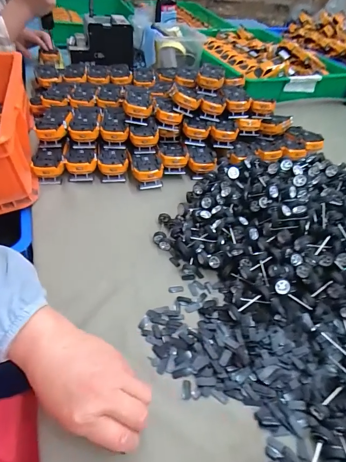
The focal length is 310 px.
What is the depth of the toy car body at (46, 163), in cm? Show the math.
Edges: (48, 147), (48, 183)
Physical size ≈ 6.6 cm
Apparent size = 183 - 147 = 36 px
Depth = focal length × physical size / apparent size = 310 × 6.6 / 36 = 56.8 cm
